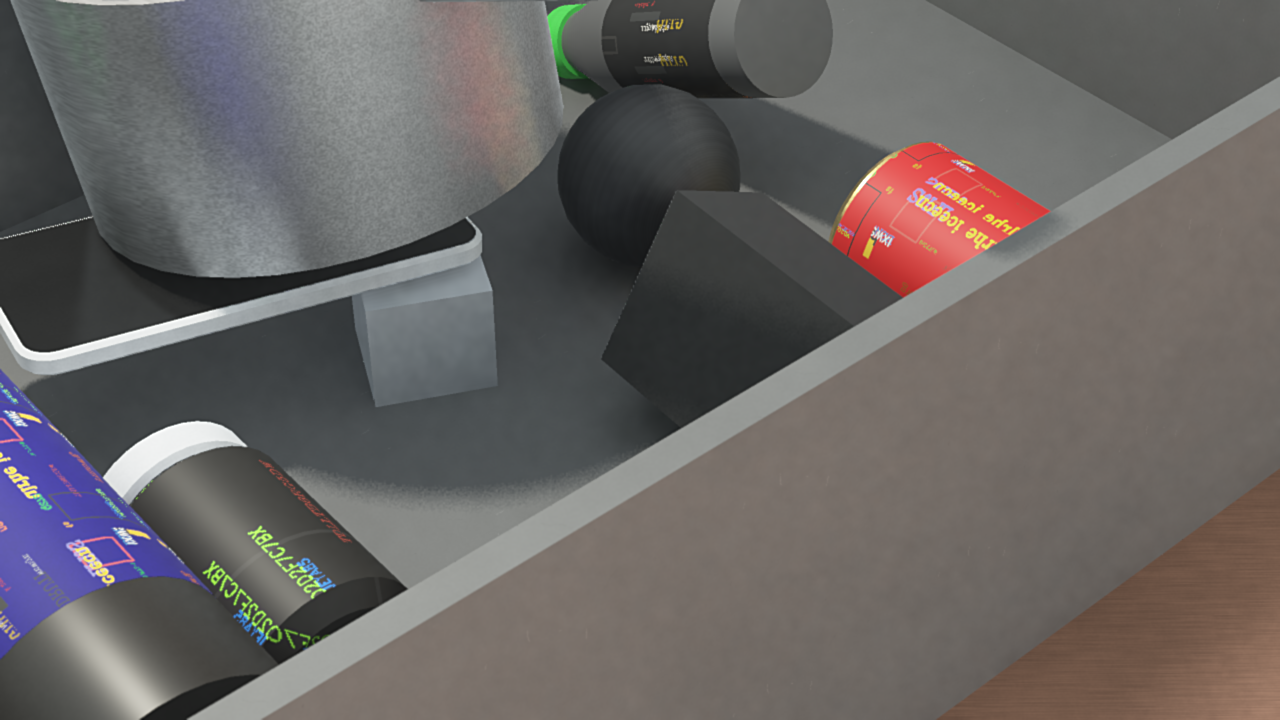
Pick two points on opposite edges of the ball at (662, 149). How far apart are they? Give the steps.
True span ≈ 6.5 cm
Edge pixels: (570, 222), (712, 110)
Apparent span = √((712 − 570)² + (222 − 110)²) = 181 px
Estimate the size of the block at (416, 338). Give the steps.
True span ≈ 4.6 cm
Edge pixels: (361, 352), (493, 319)
Apparent span = √((493 − 361)² + (352 − 319)²) = 136 px
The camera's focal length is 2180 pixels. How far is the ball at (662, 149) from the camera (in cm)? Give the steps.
Depth = focal length × true span / apparent span = 2180 × 6.5 / 181 = 78.3 cm
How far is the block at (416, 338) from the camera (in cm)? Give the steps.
Depth = focal length × true span / apparent span = 2180 × 4.6 / 136 = 73.7 cm
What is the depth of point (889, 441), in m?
0.545
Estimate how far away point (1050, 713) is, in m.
0.653
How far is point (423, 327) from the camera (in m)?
0.733
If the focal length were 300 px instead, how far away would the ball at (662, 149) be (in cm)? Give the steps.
Depth = focal length × true span / apparent span = 300 × 6.5 / 181 = 10.8 cm
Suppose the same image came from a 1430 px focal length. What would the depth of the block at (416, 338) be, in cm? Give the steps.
Depth = focal length × true span / apparent span = 1430 × 4.6 / 136 = 48.4 cm
